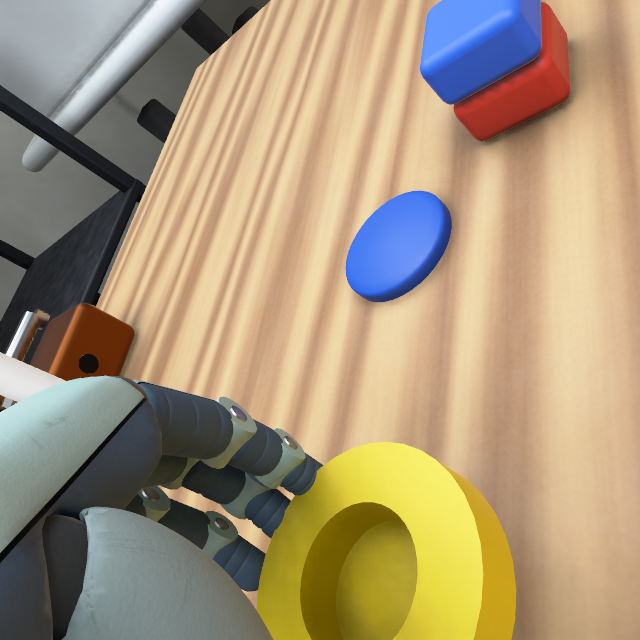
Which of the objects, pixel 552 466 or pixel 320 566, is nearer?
pixel 320 566

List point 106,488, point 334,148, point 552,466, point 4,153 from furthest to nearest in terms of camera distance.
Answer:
point 4,153
point 334,148
point 552,466
point 106,488

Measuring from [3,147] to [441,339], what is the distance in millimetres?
2403

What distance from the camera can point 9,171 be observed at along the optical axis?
2206 millimetres

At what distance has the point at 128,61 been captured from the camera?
1.247 meters

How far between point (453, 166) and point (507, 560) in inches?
8.90

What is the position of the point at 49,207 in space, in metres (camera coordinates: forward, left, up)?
(2.284, 1.044, 0.434)

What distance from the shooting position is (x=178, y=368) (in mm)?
425

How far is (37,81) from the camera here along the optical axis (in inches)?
56.78

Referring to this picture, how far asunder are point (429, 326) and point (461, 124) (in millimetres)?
126

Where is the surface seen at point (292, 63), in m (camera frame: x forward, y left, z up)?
(0.561, 0.026, 0.243)

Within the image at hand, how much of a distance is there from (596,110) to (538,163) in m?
0.031

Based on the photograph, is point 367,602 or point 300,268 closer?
point 367,602

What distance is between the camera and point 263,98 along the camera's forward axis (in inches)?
22.49

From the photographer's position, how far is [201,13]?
189.0 centimetres

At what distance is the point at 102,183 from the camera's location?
247.7 centimetres

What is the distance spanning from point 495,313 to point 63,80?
148.4 cm

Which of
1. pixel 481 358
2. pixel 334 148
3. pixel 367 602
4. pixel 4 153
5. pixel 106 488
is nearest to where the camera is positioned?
pixel 106 488

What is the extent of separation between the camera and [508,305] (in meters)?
0.241

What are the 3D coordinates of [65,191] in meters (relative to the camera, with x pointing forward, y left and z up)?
(2.348, 1.010, 0.510)

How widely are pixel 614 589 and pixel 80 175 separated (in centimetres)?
257.1

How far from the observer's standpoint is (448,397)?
0.789 ft

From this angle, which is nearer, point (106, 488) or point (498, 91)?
point (106, 488)
